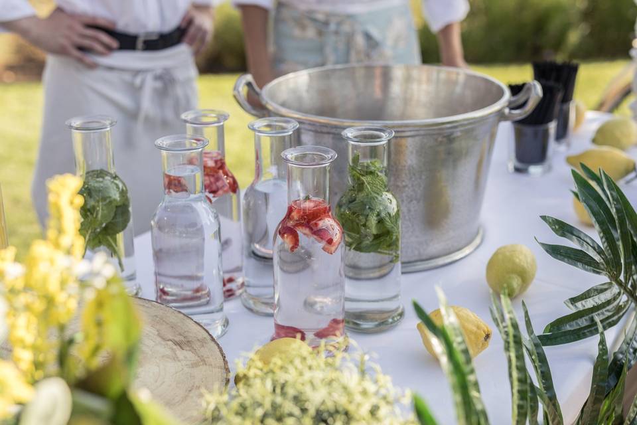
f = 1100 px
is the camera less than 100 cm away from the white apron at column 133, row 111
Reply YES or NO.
NO.
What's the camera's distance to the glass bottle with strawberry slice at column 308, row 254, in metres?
1.317 m.
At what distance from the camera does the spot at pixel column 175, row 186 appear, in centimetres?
133.7 cm.
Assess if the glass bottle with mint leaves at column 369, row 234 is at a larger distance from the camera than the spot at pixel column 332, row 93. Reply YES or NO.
NO.
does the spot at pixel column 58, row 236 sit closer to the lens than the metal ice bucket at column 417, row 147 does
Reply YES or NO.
YES.
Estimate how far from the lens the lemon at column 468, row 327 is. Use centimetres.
136.4 cm.
